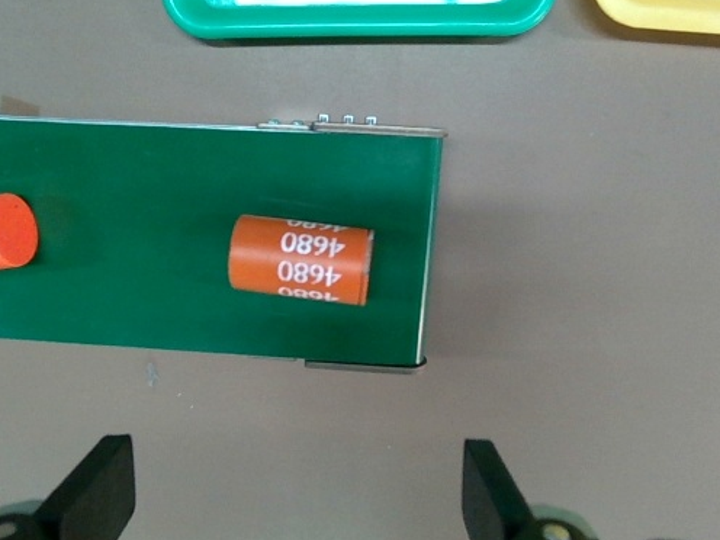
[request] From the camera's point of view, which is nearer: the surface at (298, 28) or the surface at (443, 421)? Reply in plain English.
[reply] Between the surface at (443, 421) and the surface at (298, 28), the nearer to the camera turns out to be the surface at (298, 28).
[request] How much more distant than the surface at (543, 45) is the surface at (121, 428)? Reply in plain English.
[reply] Relative to the camera, the surface at (121, 428) is deeper than the surface at (543, 45) by 10.2 cm.
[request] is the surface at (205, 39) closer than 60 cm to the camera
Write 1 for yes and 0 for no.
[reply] 1
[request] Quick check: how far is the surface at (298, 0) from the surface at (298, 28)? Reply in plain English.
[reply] distance from the surface at (298, 0) to the surface at (298, 28) is roughly 2.8 cm
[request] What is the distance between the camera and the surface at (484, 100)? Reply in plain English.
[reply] In camera coordinates, the surface at (484, 100) has a depth of 38.9 cm.
